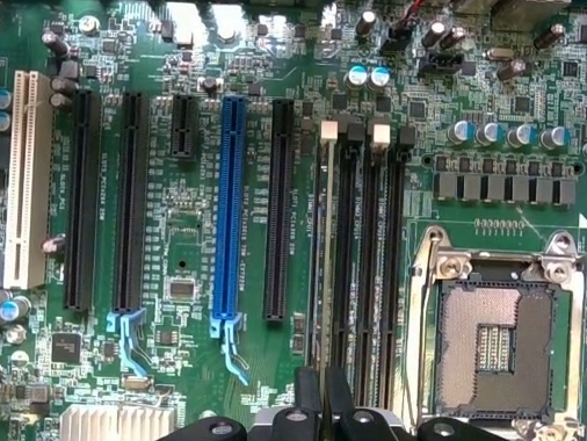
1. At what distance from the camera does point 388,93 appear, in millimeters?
197 mm
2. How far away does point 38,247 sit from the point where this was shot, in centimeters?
18.4 cm
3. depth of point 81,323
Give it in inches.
7.6 in
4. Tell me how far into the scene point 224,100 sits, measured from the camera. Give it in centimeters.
18.6 cm
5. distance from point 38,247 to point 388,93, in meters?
0.160 m
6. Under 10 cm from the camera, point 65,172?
no
